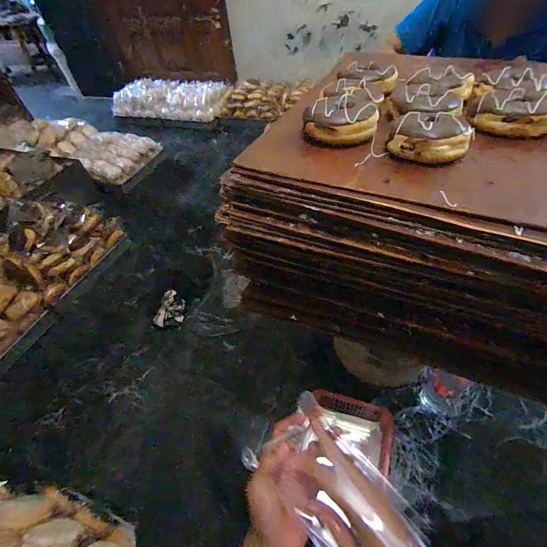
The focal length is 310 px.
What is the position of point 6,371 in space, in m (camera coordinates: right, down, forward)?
(-0.854, 0.312, 0.985)

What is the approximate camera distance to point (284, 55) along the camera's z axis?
2006 mm

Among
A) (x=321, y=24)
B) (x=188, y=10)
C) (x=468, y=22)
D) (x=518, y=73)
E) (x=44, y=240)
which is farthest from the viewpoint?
(x=188, y=10)

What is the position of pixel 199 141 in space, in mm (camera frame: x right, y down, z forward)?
(-491, -873, 2029)

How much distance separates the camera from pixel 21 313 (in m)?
1.015

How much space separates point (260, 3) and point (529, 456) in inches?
95.68

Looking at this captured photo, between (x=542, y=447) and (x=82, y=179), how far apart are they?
2068 millimetres

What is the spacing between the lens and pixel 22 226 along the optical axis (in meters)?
1.116

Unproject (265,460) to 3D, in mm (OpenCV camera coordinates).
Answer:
(-8, 194, 319)

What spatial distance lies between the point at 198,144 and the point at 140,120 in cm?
51.5

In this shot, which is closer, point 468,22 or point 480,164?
point 480,164

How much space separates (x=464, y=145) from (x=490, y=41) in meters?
0.825

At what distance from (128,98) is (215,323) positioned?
1.966 metres

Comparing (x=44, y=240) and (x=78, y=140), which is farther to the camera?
(x=78, y=140)

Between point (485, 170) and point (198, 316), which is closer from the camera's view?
point (485, 170)

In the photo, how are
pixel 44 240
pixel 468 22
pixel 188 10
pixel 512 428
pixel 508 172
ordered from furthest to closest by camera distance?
1. pixel 188 10
2. pixel 44 240
3. pixel 468 22
4. pixel 512 428
5. pixel 508 172

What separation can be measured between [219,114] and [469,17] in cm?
144.1

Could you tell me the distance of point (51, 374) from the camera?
3.396ft

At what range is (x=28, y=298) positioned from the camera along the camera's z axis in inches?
40.85

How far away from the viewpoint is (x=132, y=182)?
1680 mm

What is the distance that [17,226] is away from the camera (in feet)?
3.651

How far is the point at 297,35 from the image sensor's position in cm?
190.4

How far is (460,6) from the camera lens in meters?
0.896
